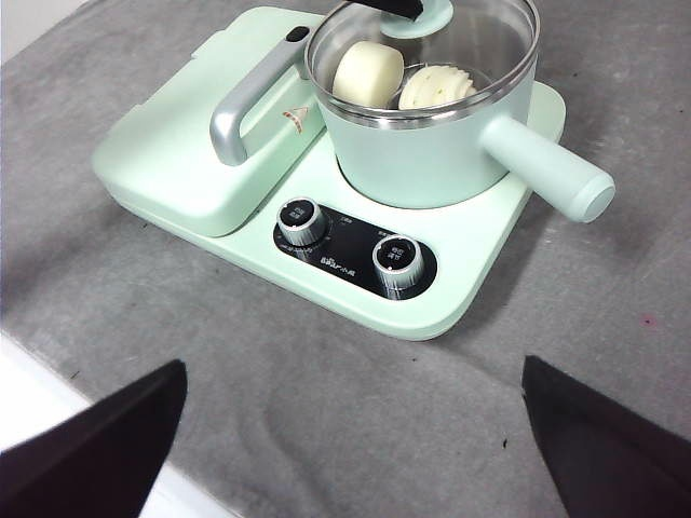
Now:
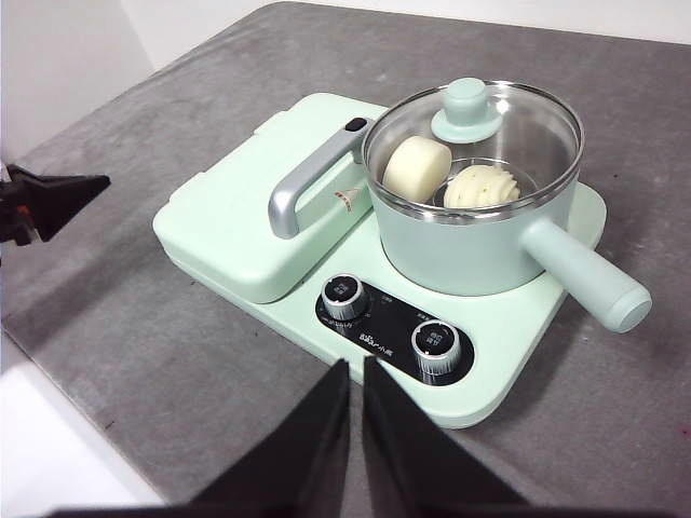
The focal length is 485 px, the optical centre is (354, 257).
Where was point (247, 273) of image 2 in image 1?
[196, 206]
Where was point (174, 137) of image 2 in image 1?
[109, 73]
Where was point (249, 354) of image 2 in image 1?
[212, 291]
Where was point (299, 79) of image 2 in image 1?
out of view
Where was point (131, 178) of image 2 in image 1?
[68, 122]
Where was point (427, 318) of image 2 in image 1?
[387, 235]
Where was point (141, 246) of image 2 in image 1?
[87, 193]
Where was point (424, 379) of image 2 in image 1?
[389, 295]
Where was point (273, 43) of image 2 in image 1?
out of view
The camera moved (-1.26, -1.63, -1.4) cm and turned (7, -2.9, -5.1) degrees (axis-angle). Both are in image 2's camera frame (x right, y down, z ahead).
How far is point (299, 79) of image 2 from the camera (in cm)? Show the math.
Match in image 1: out of view, so can't triangulate
Depth ≈ 79.6 cm
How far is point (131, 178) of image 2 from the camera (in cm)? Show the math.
Match in image 1: (68, 122)
Lens distortion: small
With the camera's turn undone = (68, 122) rotated by (-7, 2.9, 5.1) degrees = (117, 164)
Parallax in x = 117 - 131 = -14 px
Pixels from centre = 117 - 354 = -237 px
Depth = (focal length * move right - pixels from centre * move ahead) / parallax = (485 * (-1.26) - (-237) * (-1.4)) / (-14) = (-611.1 - 331.8) / (-14) = -942.9 / (-14) = 67.3 cm
